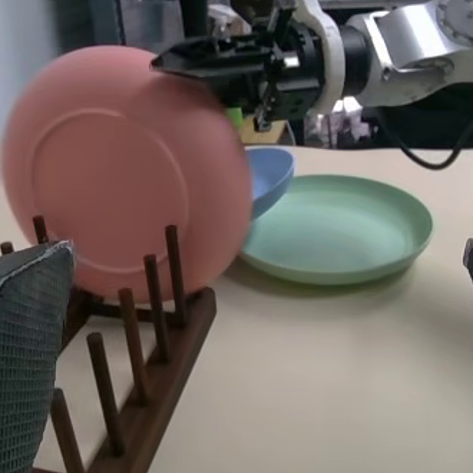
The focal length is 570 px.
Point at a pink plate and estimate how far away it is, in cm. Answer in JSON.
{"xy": [121, 151], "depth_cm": 35.7}
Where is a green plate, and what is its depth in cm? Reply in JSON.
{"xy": [340, 230], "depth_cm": 53.0}
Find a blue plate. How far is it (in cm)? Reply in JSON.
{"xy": [270, 164], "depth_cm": 55.6}
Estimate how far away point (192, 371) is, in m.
0.366
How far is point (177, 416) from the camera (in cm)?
33.2
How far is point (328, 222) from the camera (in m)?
0.547
